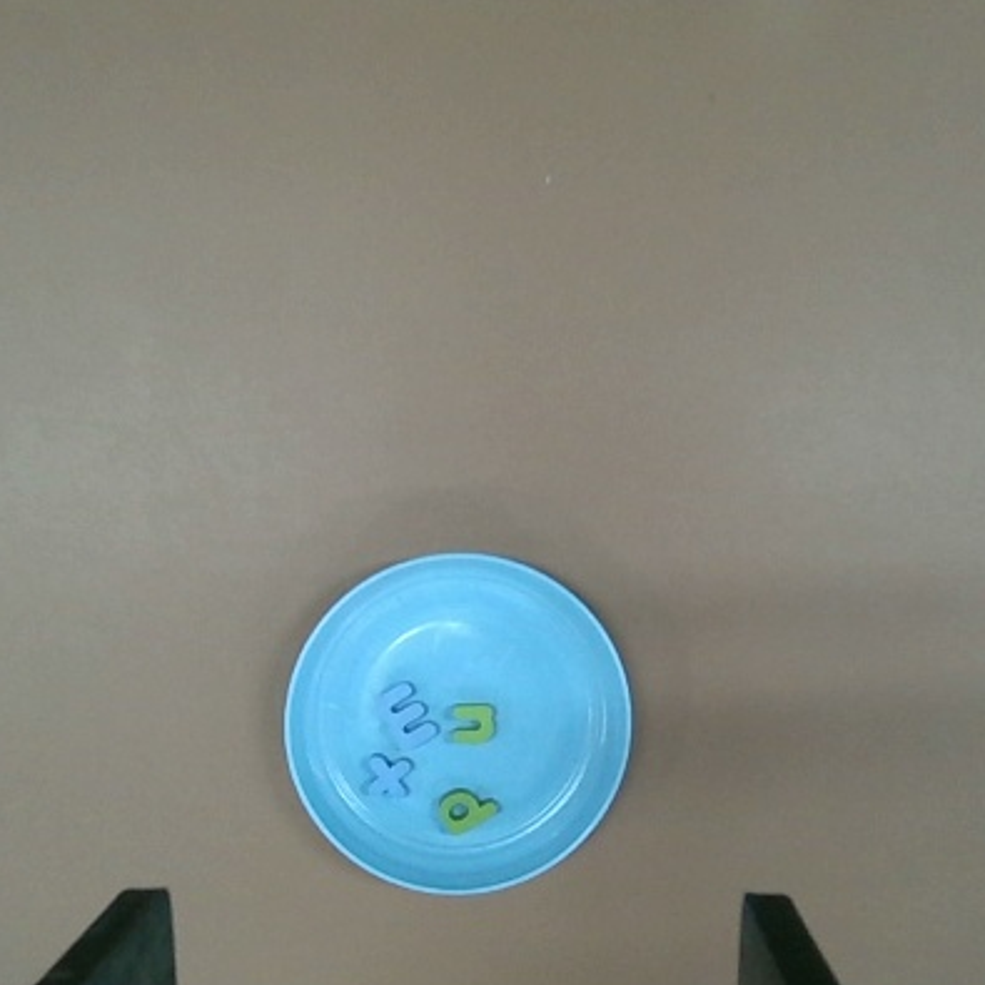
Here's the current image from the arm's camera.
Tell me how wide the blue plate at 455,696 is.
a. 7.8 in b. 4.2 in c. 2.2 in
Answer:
a.
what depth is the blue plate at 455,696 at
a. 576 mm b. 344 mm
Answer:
a.
